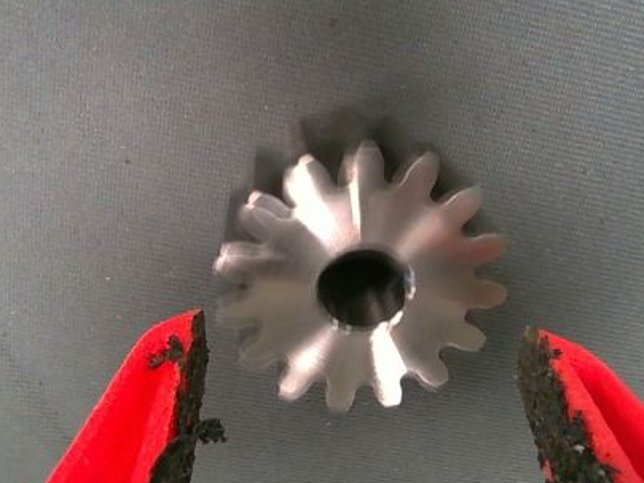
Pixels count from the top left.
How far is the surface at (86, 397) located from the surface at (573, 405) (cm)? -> 11 cm
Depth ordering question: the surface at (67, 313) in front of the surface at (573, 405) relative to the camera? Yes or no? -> No
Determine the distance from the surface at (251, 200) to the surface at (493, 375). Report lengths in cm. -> 8 cm
